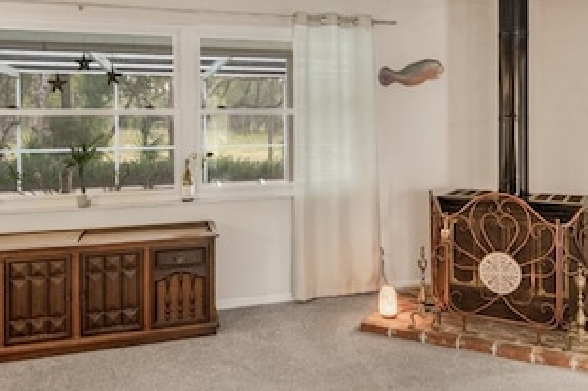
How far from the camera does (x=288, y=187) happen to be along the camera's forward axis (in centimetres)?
422

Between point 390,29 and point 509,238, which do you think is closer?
point 509,238

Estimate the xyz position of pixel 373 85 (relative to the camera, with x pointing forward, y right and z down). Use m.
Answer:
(4.06, 0.63, -0.86)

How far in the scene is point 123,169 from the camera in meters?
4.05

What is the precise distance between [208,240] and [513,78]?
224 centimetres

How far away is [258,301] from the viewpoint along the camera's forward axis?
4221 mm

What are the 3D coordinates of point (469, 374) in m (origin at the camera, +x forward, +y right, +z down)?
(2.95, 0.95, 0.94)

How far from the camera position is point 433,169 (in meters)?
4.39

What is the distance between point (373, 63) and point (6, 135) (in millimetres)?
2609

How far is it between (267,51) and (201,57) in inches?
20.0

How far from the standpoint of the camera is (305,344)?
3.45 metres

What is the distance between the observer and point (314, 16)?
389 centimetres

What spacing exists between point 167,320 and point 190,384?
67cm

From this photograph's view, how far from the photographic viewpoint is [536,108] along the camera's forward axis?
14.5ft

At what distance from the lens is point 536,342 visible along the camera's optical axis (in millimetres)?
3138

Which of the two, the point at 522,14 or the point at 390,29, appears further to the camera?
the point at 390,29

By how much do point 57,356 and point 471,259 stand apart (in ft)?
8.35

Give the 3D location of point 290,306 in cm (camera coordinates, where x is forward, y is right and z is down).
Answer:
(412, 0, 79)

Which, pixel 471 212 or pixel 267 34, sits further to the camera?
pixel 267 34

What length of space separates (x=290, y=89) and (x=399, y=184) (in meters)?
1.17

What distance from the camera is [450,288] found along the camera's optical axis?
3.52 meters
